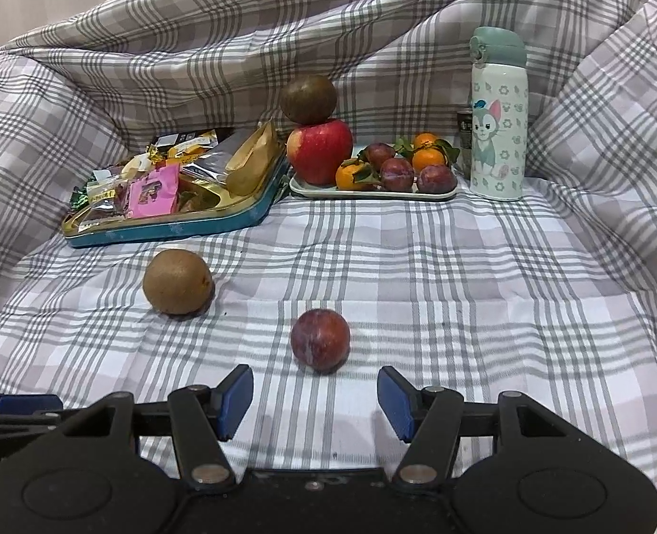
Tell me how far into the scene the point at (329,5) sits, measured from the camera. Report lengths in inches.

14

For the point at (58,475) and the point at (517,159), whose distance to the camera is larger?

point at (517,159)

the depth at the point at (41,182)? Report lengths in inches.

15

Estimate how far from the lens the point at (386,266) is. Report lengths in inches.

12

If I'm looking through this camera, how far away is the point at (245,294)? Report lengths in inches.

11

